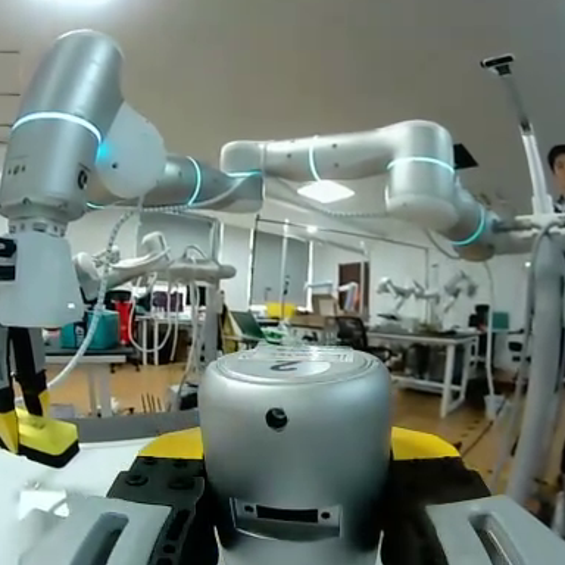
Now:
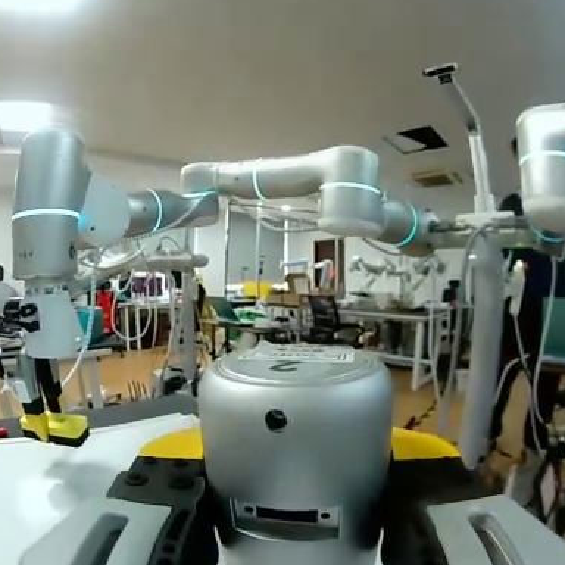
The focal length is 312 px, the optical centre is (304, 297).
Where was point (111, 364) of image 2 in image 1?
[125, 376]
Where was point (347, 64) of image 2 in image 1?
[382, 75]
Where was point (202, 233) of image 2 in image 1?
[228, 246]
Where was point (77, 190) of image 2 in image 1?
[104, 109]
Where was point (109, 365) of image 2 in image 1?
[123, 378]
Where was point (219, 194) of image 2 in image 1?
[265, 177]
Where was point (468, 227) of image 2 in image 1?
[533, 226]
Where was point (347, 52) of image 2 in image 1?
[382, 62]
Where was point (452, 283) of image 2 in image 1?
[479, 308]
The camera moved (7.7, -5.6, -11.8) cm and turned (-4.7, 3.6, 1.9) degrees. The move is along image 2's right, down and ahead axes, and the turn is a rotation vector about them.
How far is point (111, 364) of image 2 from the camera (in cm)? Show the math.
Match in image 1: (125, 376)
Lens distortion: too large to triangulate
Estimated depth: about 330.7 cm
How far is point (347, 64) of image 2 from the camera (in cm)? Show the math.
Match in image 1: (382, 75)
Lens distortion: too large to triangulate
Estimated depth: about 176.8 cm
